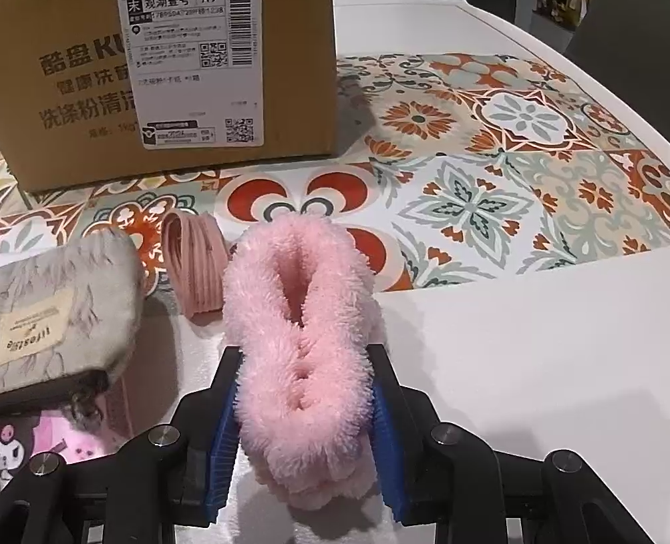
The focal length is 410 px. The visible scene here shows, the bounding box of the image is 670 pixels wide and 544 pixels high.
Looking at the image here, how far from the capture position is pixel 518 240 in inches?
7.59

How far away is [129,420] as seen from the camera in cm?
13.2

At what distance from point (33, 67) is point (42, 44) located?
17 mm

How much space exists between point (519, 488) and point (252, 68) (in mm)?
207

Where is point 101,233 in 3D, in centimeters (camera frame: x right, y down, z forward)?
(-10.0, -1.6, 15.6)

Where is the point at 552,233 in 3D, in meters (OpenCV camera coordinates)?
(0.115, -0.019, 0.196)

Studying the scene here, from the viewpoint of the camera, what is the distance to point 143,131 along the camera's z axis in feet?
0.69

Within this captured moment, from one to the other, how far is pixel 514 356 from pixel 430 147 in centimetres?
14.7

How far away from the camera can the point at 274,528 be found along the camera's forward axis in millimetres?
113

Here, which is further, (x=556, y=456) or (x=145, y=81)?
(x=145, y=81)

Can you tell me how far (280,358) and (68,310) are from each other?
8.7 centimetres

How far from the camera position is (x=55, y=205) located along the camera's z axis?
0.23m

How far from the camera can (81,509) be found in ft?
0.19

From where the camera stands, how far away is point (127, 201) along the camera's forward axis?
22.4 centimetres

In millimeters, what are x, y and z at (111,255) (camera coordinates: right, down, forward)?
(-88, -6, 146)

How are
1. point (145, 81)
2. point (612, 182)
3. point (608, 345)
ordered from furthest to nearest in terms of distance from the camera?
point (612, 182), point (145, 81), point (608, 345)

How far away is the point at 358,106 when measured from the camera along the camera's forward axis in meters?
0.29

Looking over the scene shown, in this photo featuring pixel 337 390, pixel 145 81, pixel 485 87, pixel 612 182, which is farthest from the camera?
pixel 485 87

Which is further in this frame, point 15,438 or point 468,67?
point 468,67

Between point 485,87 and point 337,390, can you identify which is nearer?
point 337,390

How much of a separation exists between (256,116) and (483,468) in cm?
20.3

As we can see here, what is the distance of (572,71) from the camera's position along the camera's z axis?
345 mm

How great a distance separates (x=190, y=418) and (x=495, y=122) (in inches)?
11.01
